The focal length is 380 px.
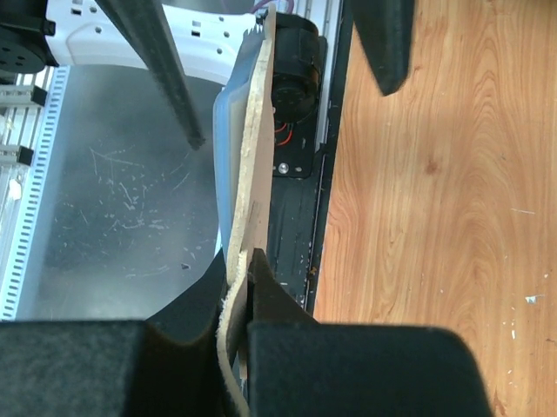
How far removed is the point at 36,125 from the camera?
25.01 inches

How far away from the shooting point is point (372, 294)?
44.5 centimetres

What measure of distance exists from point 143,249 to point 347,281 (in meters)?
0.293

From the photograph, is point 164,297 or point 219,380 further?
point 164,297

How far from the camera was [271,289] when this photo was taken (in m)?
0.098

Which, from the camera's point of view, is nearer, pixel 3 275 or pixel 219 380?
pixel 219 380

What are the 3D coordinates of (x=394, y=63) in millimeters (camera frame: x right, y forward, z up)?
(34, 111, 42)

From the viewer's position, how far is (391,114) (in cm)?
47.5

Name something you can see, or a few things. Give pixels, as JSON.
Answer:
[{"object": "card holder", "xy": [251, 175]}]

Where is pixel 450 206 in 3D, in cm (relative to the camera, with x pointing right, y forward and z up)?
(19.7, 43.9, 0.2)

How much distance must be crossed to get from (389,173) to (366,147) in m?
0.044

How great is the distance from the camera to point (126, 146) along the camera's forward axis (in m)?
0.578

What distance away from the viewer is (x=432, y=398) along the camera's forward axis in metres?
0.030

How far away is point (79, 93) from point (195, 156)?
0.871 ft

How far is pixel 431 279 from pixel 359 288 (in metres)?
0.081

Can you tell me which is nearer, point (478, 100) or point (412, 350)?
point (412, 350)

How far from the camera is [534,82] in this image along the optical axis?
1.434 ft

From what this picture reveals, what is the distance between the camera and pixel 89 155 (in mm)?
594
